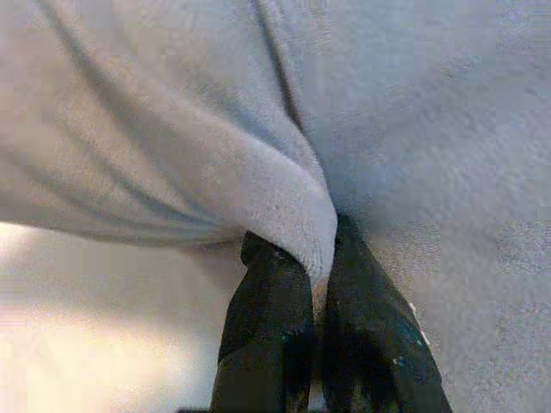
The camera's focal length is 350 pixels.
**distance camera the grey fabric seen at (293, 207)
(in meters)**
I'd estimate 0.07 m.

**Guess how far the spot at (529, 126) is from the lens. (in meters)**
The camera is 0.07 m from the spot at (529, 126).

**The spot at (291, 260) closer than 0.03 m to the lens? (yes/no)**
No.

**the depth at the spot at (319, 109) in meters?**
The depth is 0.08 m.

